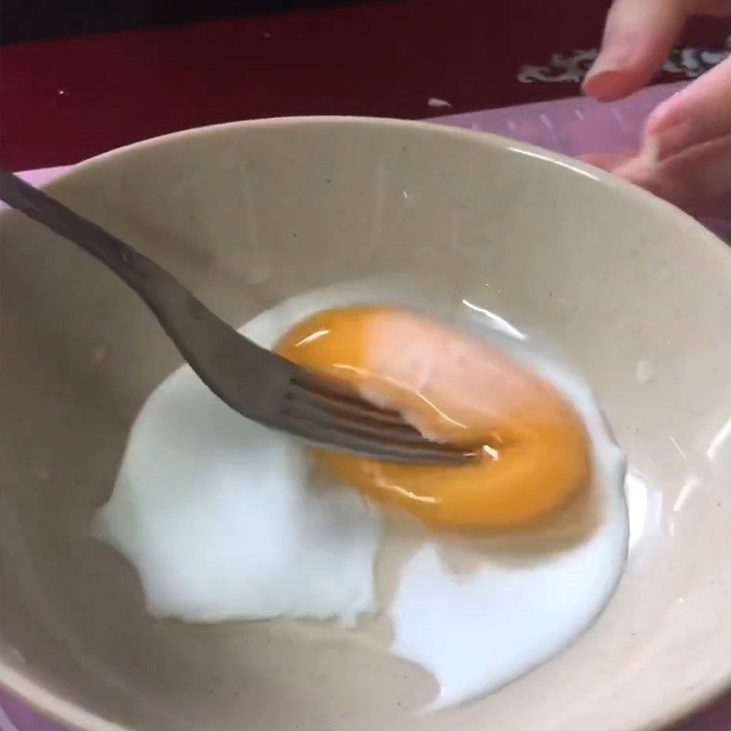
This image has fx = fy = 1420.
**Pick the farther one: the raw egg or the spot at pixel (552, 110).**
spot at pixel (552, 110)

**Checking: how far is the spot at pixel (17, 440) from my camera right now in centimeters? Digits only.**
21.6

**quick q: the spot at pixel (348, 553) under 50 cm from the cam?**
Yes

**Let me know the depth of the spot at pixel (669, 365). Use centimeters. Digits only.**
22.7

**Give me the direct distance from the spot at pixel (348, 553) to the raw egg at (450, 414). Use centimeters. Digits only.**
3.0

